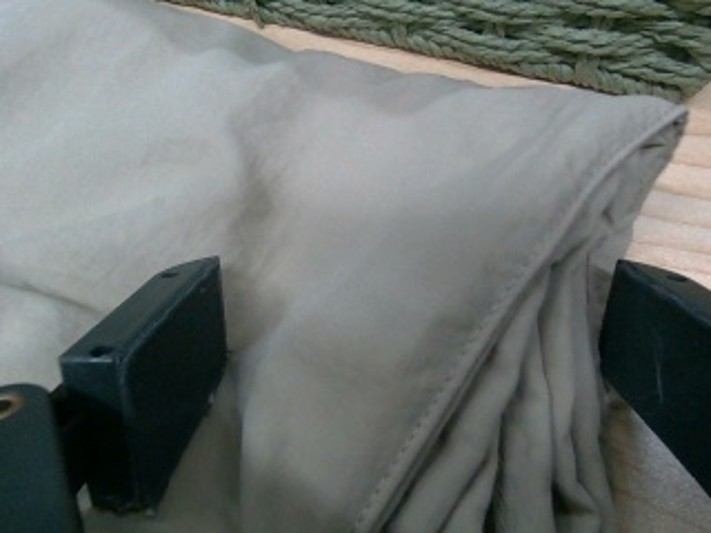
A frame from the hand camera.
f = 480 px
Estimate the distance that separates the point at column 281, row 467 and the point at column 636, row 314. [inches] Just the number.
2.5
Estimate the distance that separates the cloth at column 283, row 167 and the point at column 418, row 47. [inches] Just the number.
2.8
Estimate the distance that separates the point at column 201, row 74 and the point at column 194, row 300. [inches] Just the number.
2.8
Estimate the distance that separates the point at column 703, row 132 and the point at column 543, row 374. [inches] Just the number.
3.7
